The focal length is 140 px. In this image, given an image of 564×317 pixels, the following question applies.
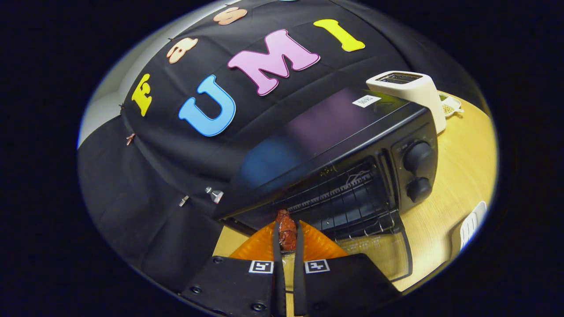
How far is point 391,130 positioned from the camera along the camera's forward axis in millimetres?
86

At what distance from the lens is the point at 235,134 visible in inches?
26.35

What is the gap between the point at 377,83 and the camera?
240 mm

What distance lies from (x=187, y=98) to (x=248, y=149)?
0.49 m

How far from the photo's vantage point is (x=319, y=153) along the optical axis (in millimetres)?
130

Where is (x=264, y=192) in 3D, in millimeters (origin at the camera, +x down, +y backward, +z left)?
(34, -148, 23)

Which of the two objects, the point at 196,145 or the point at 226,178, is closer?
the point at 196,145

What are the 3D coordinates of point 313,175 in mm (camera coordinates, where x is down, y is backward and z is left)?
(11, -119, -22)

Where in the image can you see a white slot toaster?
(412, 94)

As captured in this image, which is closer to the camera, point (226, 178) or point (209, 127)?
point (209, 127)

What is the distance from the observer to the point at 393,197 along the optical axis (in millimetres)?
140

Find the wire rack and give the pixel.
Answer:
(343, 198)

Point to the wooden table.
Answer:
[462, 185]

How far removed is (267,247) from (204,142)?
2.528ft

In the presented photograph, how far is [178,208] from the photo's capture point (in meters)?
0.74

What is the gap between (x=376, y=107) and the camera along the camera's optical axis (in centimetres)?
11.6

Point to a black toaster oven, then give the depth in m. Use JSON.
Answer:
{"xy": [335, 132], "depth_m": 0.139}

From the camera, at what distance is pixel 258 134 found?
665 mm

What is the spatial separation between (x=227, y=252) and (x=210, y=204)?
0.55m

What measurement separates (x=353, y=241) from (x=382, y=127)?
0.22 m

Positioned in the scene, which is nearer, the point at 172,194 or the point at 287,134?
the point at 287,134
